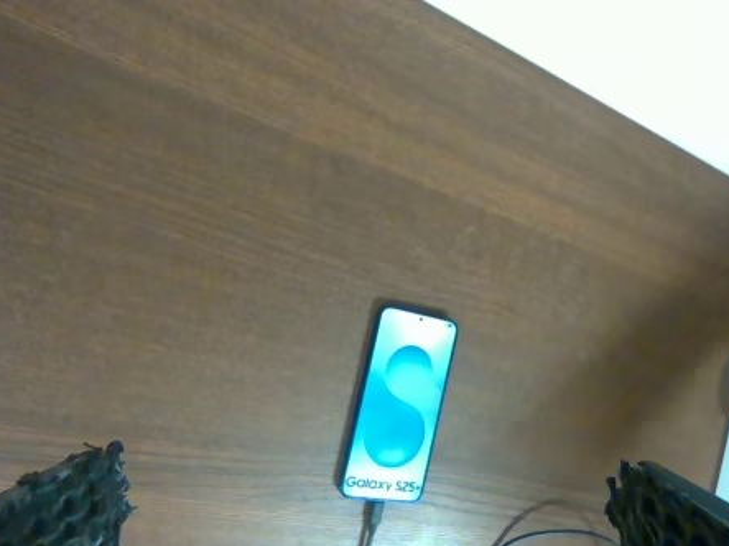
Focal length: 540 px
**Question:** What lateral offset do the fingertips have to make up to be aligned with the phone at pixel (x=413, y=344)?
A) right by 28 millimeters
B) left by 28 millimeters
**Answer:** A) right by 28 millimeters

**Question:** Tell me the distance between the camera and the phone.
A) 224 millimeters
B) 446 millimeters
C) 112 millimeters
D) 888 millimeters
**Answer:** B) 446 millimeters

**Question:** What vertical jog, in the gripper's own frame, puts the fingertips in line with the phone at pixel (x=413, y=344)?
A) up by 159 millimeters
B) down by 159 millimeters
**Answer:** B) down by 159 millimeters

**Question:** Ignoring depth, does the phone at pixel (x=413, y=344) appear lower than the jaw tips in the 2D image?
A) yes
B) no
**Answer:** B) no

